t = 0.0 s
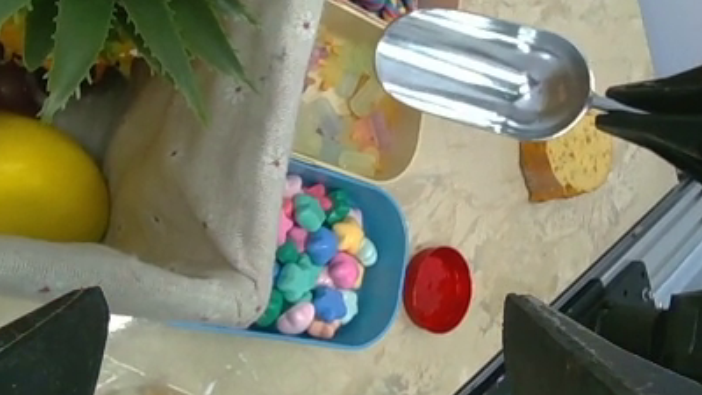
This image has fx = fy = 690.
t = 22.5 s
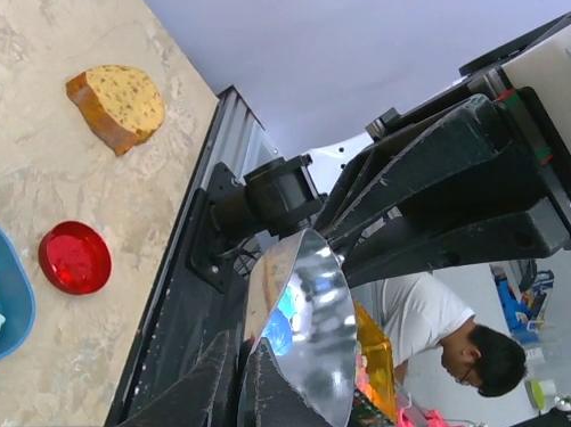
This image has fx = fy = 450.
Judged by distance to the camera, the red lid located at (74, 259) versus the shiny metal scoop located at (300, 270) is farther.
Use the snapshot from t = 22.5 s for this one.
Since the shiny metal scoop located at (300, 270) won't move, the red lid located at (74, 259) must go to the right in the image to meet it.
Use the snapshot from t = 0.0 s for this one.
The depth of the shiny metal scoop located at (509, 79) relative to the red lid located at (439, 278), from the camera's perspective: closer.
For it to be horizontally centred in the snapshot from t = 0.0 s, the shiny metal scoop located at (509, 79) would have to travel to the left.
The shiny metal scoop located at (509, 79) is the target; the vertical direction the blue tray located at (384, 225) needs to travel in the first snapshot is up.
